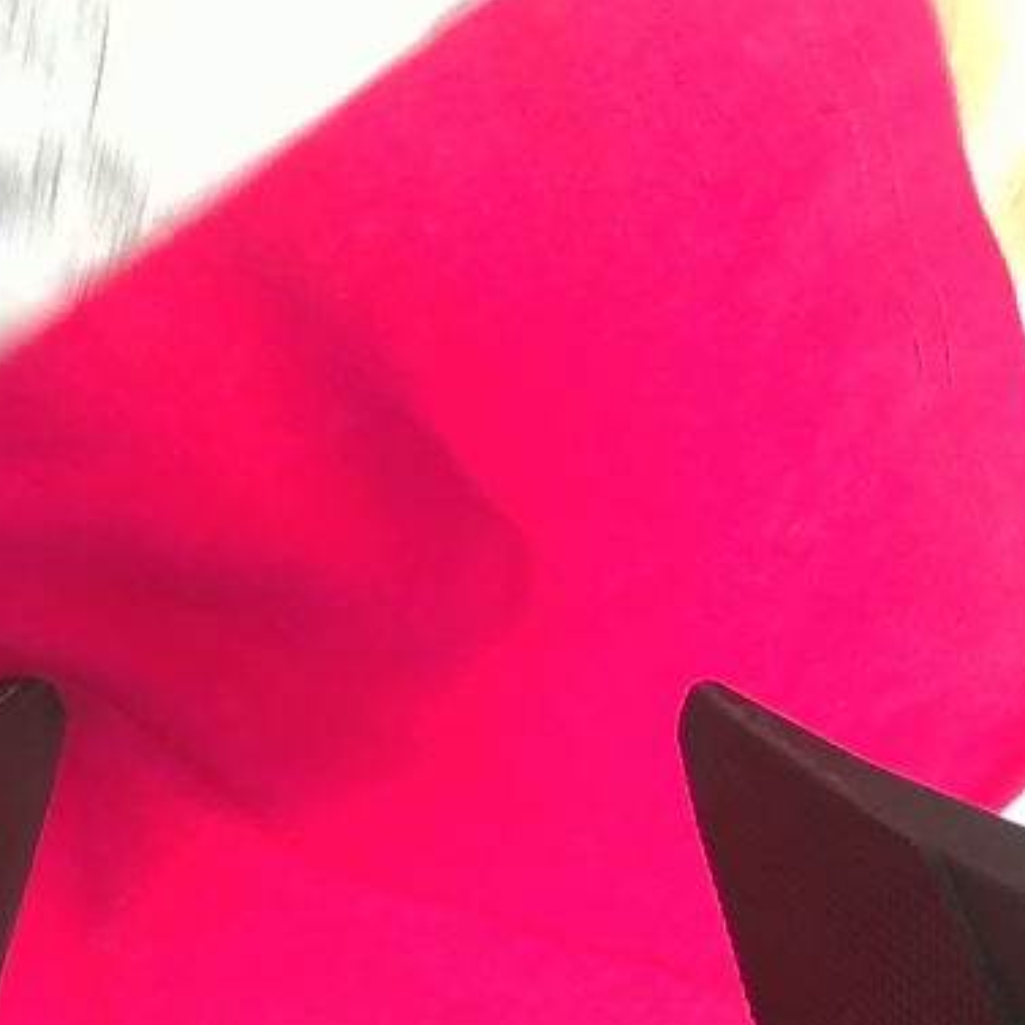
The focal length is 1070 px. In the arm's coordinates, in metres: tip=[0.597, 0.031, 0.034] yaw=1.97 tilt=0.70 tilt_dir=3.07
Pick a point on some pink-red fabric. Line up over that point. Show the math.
Pink-red fabric: pixel (594, 379)
Going straight down, the gripper lands at: (339, 679)
Gap right in the picture ≈ 0.042 m
Gap up in the picture ≈ 0.043 m
Picture right, in the arm's axes = (cos(yaw), sin(yaw)) = (cos(1.97), sin(1.97)) = (-0.389, 0.921)
Picture up, in the arm's axes = (-sin(yaw), cos(yaw)) = (-0.921, -0.389)
Move = gap right * picture right + gap up * picture up = 0.042 * (-0.389, 0.921) + 0.043 * (-0.921, -0.389) = (-0.056, 0.022) m
Goal = tip + move = (0.597, 0.031) + (-0.056, 0.022) = (0.541, 0.053) m
Distance to move = sqrt((-0.056)^2 + 0.022^2) = 0.060 m
Lined up before moving (within 0.02 m)? 0.060 >= 0.02, so no
